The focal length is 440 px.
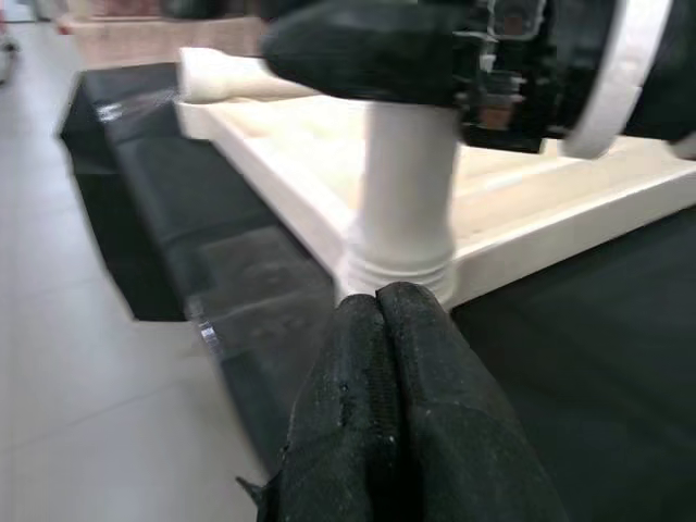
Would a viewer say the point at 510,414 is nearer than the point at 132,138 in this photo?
Yes

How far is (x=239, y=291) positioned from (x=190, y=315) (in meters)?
0.032

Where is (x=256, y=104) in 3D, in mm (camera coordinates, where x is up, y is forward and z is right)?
(149, 411, -90)

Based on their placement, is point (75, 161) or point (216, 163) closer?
point (216, 163)

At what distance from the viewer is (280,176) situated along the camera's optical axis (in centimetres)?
29.8

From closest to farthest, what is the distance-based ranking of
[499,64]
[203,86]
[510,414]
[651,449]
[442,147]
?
[510,414] < [499,64] < [442,147] < [651,449] < [203,86]

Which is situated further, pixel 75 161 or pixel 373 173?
pixel 75 161

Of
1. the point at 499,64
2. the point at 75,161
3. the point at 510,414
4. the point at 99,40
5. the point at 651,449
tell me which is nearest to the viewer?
the point at 510,414

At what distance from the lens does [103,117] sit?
46.9cm

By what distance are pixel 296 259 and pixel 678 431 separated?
0.223 meters

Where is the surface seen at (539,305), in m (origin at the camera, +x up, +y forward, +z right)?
(-0.025, 0.257, 0.110)

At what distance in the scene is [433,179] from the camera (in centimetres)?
15.5

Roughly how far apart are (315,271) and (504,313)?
117mm

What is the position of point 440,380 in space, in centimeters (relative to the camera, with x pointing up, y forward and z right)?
(-1.7, 6.3, 1.3)

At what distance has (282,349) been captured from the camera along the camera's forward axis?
232 millimetres

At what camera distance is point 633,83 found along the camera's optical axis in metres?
0.102

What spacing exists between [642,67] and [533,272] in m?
0.183

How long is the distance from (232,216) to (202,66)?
0.507 feet

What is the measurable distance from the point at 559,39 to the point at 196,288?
22.8cm

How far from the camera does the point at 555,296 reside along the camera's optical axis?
0.264 meters

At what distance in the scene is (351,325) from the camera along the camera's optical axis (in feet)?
0.254

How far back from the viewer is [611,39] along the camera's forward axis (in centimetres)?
10.0

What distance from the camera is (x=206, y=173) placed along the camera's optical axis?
37.6 cm
